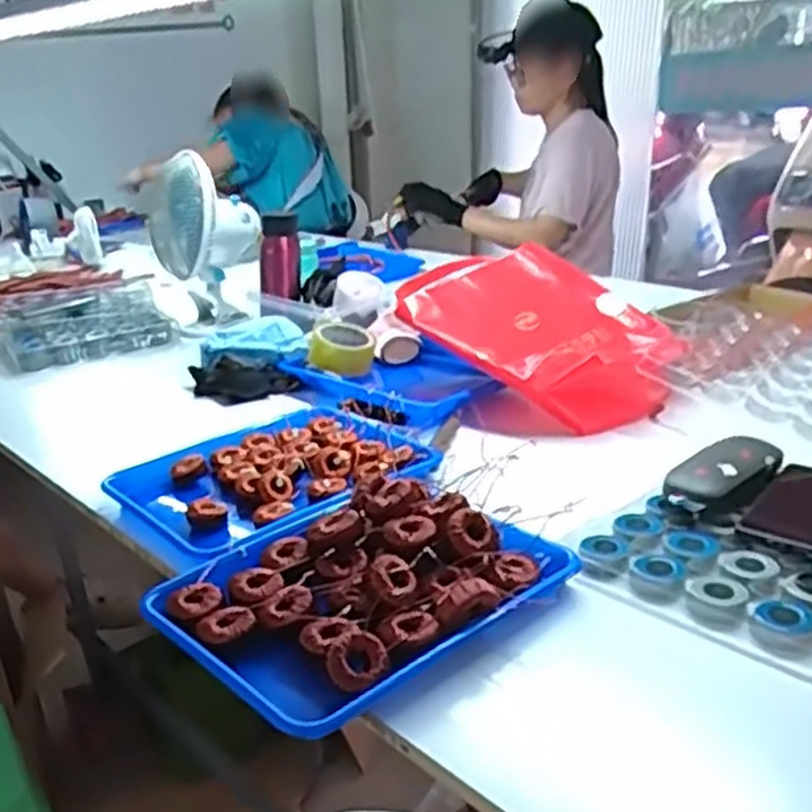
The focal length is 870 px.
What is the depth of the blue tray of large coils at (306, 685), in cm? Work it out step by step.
Edges: (141, 612), (578, 562)
True size: about 38.9 cm
Apparent size = sqrt((578 - 141)^2 + (612 - 562)^2) = 440 px
Depth = focal length * true size / apparent size = 870 * 38.9 / 440 = 76.9 cm
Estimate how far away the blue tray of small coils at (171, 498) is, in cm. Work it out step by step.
Edges: (104, 489), (439, 455)
True size: about 39.6 cm
Apparent size = sqrt((439 - 104)^2 + (489 - 455)^2) = 337 px
Depth = focal length * true size / apparent size = 870 * 39.6 / 337 = 102.2 cm
